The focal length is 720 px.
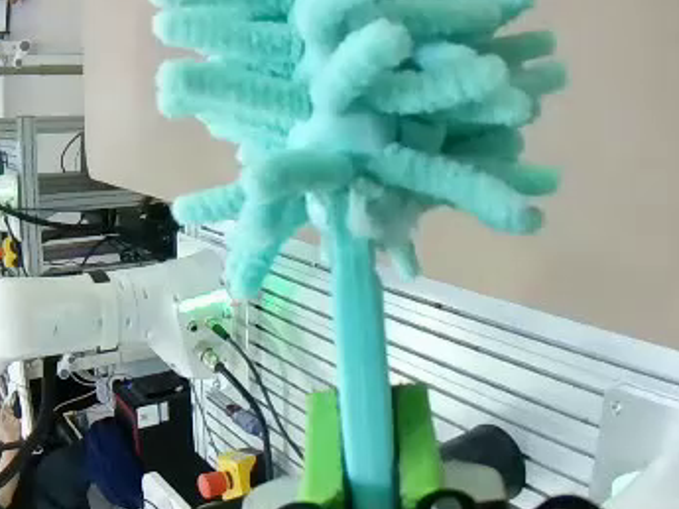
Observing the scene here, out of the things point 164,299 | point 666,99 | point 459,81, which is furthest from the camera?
point 164,299

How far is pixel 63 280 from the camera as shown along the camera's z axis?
0.900 metres

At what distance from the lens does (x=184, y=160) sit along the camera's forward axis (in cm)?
85.2

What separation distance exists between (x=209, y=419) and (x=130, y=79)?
0.542m

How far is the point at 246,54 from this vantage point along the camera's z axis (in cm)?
12.0

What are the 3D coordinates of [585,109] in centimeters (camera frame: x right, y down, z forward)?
(15.4, -9.0, 42.4)

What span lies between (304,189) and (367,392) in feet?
0.120

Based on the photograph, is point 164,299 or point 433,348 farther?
point 164,299

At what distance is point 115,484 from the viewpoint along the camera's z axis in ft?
6.532

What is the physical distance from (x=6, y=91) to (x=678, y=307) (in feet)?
8.915

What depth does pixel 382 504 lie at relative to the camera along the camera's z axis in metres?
0.117

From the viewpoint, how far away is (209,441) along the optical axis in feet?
3.739

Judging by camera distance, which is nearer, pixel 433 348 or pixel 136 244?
pixel 433 348

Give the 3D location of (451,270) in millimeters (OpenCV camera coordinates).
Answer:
(88, 13, 559)

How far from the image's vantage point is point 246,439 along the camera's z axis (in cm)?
102.3

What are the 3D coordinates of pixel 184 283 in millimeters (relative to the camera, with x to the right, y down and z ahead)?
(-217, 42, 988)

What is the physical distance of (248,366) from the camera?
99.5 centimetres

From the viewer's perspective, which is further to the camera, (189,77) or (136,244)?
(136,244)

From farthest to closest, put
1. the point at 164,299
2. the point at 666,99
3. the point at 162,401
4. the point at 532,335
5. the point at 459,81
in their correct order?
1. the point at 162,401
2. the point at 164,299
3. the point at 532,335
4. the point at 666,99
5. the point at 459,81

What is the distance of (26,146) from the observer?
6.925 ft

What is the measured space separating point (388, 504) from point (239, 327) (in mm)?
892

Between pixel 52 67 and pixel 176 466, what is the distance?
4.729 feet

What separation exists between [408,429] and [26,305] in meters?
0.811
